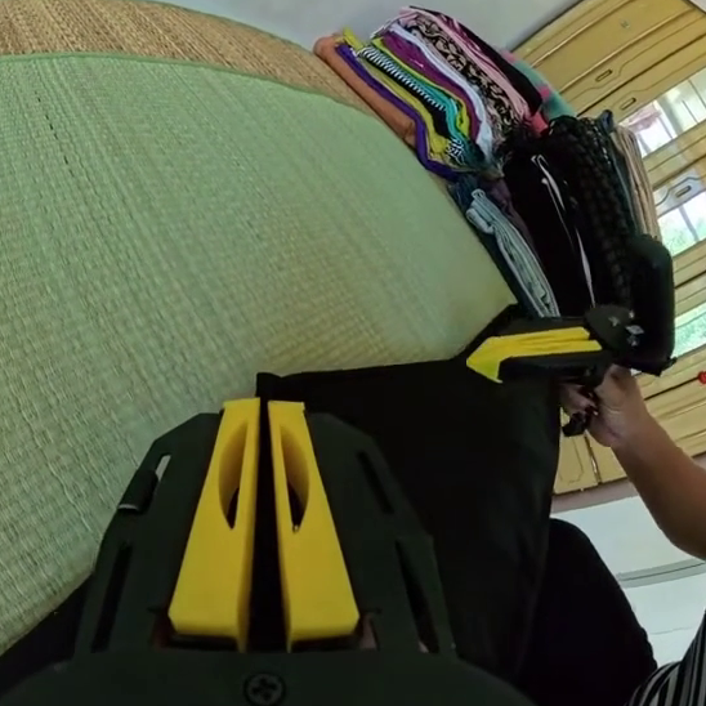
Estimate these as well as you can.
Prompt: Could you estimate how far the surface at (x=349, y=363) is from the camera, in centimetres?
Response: about 36.5cm

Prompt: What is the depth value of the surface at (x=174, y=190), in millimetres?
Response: about 305mm

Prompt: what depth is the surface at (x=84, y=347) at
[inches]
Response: about 7.5in

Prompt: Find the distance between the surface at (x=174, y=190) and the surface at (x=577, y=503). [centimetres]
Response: about 262.7cm

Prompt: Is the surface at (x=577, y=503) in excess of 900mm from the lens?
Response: yes

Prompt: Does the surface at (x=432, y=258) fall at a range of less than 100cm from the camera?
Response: yes

